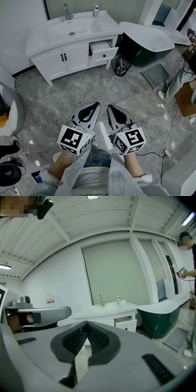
Query: Which sits further from the lens, the point at <102, 318> or the point at <122, 284>? Tell me briefly.
Result: the point at <122, 284>
Query: For the point at <90, 265> and the point at <106, 317>, which is farther from the camera? Tell me briefly.
Result: Looks like the point at <90, 265>.
Query: If I'm looking through this camera, how far away is the point at <100, 249>? Tell me briefly.
Result: That's 1.33 meters.
Query: How far does the point at <65, 248> lie from the point of view of this shot? Tell me briefly.
Result: 1.25 meters, roughly.
Query: At what distance from the camera does the point at <105, 265> appear? Tell me briefly.
Result: About 1.33 meters.
Query: How far is it from the point at <106, 317> over to the point at <100, 249>? Tell me briefly.
Result: It comes to 1.62 meters.
